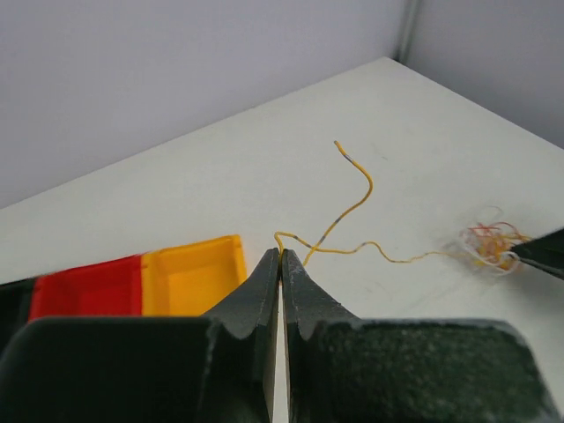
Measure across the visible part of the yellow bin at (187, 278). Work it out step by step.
Real size ≈ 11.9 cm
Edge pixels: (143, 290), (245, 268)
Apparent size = √((245 - 143)² + (290 - 268)²) = 104 px
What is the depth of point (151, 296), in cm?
38.9
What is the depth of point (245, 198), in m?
0.575
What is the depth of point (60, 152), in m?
0.578
